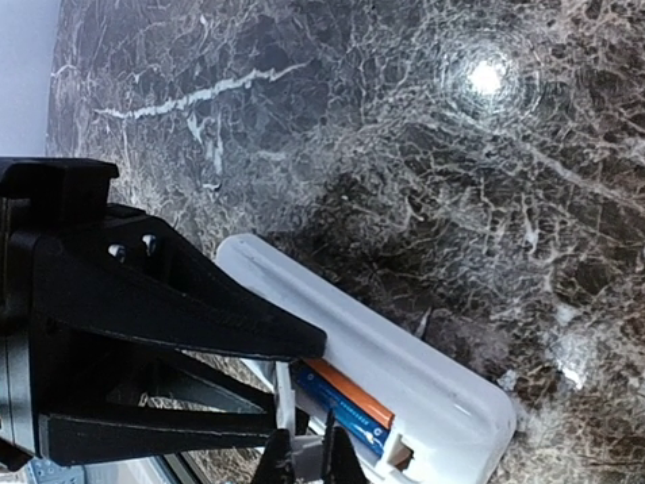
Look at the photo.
What is the distance between the camera and the spot at pixel (241,57)? Use cm. Digits only.
19
which of the spot at pixel (400,383) and the spot at pixel (567,65) does the camera see from farther away
spot at pixel (400,383)
distance from the spot at pixel (176,223) to the spot at pixel (449,292)? Use cm. Digits only.
17
Which is the far one, the spot at pixel (146,337) or the spot at pixel (188,20)?
spot at pixel (188,20)
Which is at a greater distance from the camera, the spot at pixel (176,223) or the spot at pixel (449,292)?
spot at pixel (176,223)
How much distance lies between the spot at pixel (146,337) and the spot at pixel (188,20), point to point? Use cm. Digits only.
18
